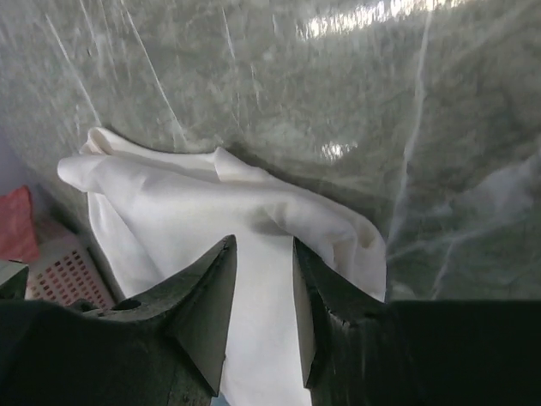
Distance (point column 46, row 151, the cloth seen at column 209, row 198) = 37.0 centimeters
more remote of point column 462, row 39 and the cloth seen at column 209, row 198 = the cloth seen at column 209, row 198
farthest of point column 232, row 354 and point column 170, row 214 = point column 232, row 354
depth reading for point column 261, row 135 = 14.3 centimeters
lens-to-point column 378, row 94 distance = 10.0 centimeters
